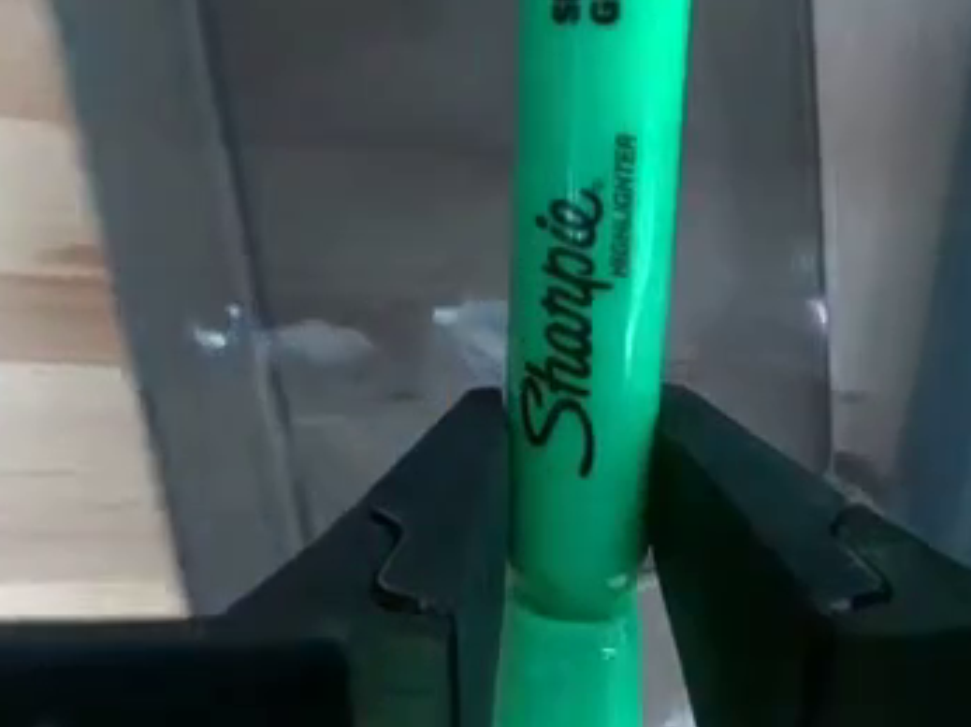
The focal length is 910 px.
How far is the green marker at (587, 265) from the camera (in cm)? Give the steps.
True size ≈ 1.5 cm
Edge pixels: (513, 261), (670, 270)
Size in the image = √((670 − 513)² + (270 − 261)²) = 157 px
Distance = focal length × true size / size in the image = 910 × 1.5 / 157 = 8.7 cm
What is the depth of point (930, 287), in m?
0.21
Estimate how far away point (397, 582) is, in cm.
6.2
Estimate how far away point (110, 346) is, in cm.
16.3
